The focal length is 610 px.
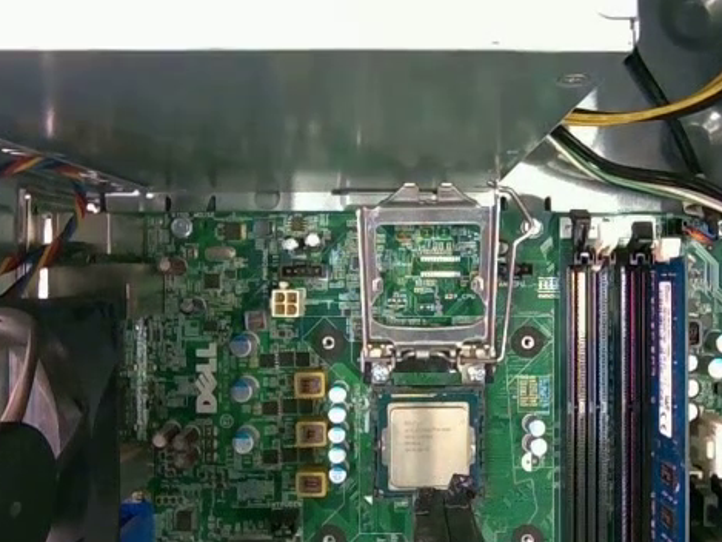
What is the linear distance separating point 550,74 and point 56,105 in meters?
0.095

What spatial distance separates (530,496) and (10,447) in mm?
173

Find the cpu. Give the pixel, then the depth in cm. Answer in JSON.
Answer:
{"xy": [427, 447], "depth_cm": 22.3}

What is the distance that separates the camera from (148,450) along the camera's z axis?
0.231 metres

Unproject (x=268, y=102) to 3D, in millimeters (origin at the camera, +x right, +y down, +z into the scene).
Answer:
(-18, -33, 120)

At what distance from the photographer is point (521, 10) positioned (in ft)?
0.292

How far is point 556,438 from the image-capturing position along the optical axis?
225mm

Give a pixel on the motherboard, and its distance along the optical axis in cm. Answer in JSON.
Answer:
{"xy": [210, 322], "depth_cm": 23.4}

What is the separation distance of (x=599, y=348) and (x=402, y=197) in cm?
9.3

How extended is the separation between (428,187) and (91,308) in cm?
10.9

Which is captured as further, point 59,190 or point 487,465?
point 487,465

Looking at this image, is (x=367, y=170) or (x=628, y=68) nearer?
(x=367, y=170)

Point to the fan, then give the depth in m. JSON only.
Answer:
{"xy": [8, 468], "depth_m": 0.136}

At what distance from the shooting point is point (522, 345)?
22.7 centimetres

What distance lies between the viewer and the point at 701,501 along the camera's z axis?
0.203 metres

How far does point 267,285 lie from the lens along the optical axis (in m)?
0.233

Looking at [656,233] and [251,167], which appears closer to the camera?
[251,167]

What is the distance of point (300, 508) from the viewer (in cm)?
23.2

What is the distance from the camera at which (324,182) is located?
0.216 m

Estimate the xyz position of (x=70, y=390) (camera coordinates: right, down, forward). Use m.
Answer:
(-0.082, 0.034, 0.177)
